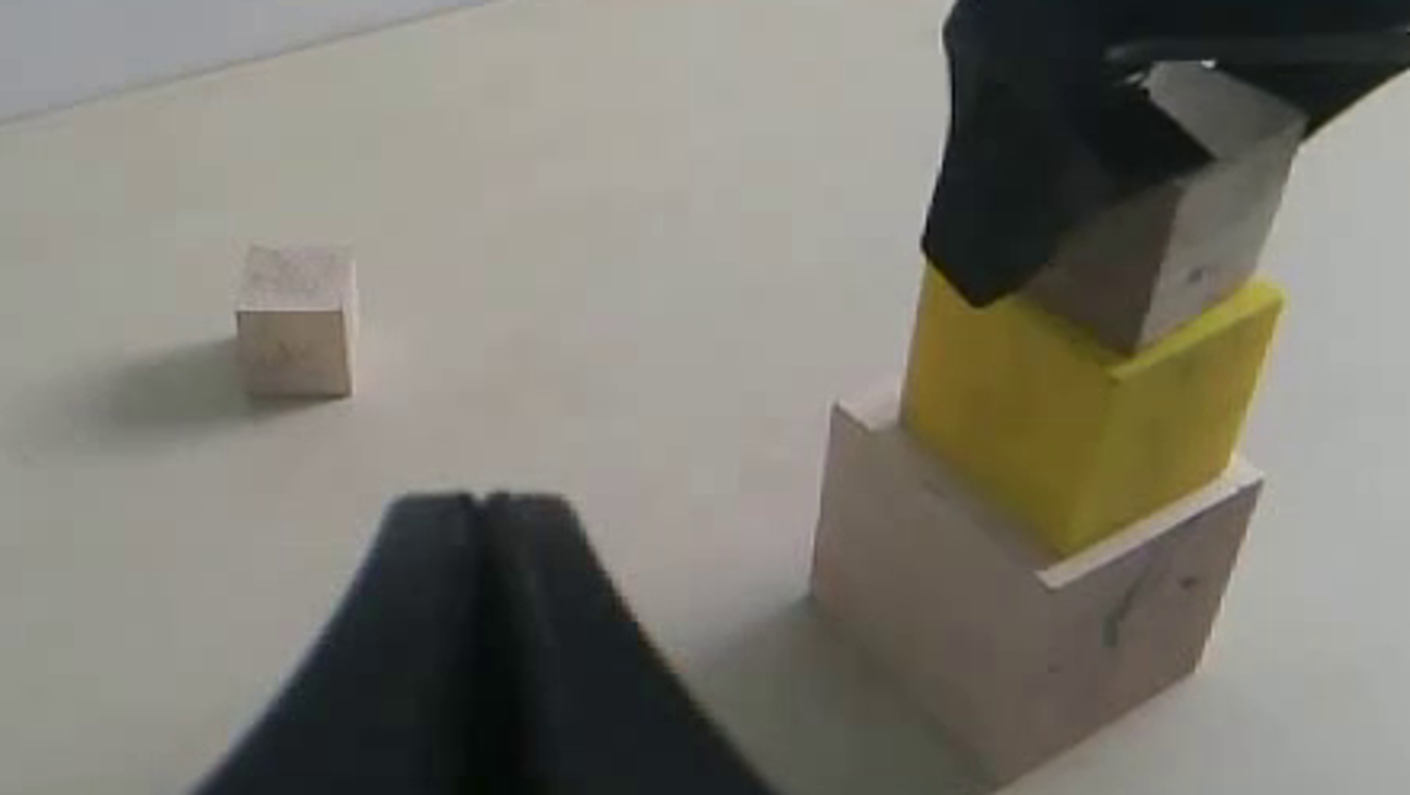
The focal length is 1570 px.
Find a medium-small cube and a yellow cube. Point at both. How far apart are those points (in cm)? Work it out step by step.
Medium-small cube: pixel (296, 312), depth ≈ 55.0 cm
Yellow cube: pixel (1078, 437), depth ≈ 37.8 cm
Gap across the image ≈ 20.7 cm
Depth gap = 55.0 − 37.8 = 17.2 cm
Total distance = √(gap across the image² + depth gap²) = √(20.7² + 17.2²) = 26.9 cm
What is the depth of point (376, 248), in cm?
64.6
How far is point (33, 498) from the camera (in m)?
0.534
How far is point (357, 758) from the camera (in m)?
0.080
